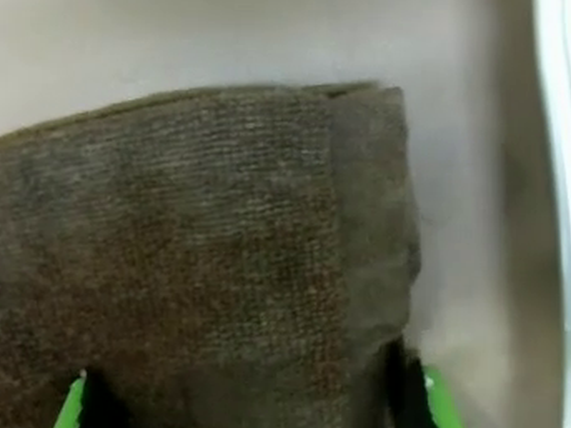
Point (501, 358) or the cloth at (117, 245), farther from camera?
A. point (501, 358)
B. the cloth at (117, 245)
=> A.
what is distance of point (14, 129) to the camera
A. 8.5 inches
B. 5.2 inches
=> B.
how much behind point (476, 124) is point (505, 418)
A. 1.7 inches
B. 0.9 inches
=> B.
From where the camera stands, is point (29, 312) or point (438, 320) closer?
A. point (29, 312)
B. point (438, 320)
=> A.
Estimate the camera's range to point (465, 180).
A. 5.7 inches
B. 10.1 inches
=> A.
